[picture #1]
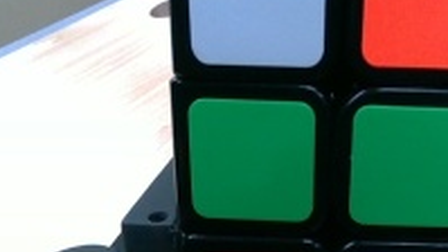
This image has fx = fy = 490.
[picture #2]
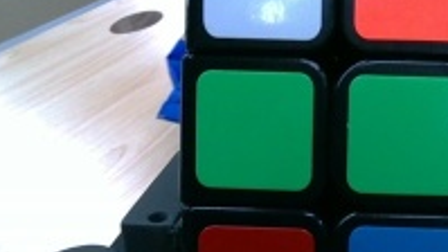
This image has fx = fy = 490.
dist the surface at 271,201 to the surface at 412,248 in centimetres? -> Around 2.1 cm
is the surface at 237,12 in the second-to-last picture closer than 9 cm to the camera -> Yes
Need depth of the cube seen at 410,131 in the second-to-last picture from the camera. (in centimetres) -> Around 6.3 cm
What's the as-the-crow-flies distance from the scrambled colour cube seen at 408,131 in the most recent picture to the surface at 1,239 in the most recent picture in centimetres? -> Around 24.1 cm
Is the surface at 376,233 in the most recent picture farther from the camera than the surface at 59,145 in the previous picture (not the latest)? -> No
